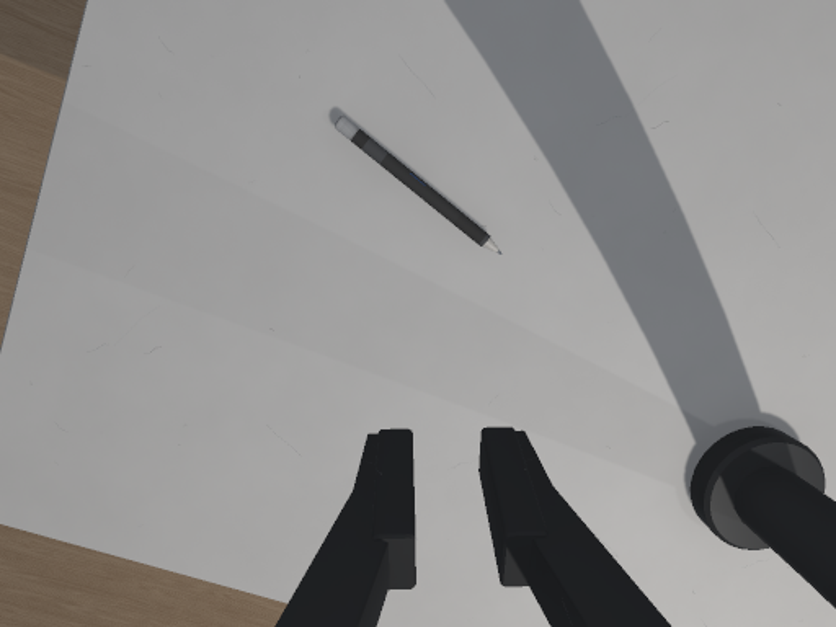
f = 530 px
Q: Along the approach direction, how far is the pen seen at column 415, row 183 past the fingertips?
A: around 218 millimeters
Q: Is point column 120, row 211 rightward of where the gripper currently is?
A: no
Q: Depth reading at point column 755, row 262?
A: around 355 millimeters
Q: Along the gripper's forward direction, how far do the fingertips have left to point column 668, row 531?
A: around 182 millimeters
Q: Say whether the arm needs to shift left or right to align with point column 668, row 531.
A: right
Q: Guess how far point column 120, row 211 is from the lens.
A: around 321 millimeters
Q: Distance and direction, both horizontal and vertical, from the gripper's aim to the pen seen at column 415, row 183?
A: 3 millimeters to the left, 26 millimeters up
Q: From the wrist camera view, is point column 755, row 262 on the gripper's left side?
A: no
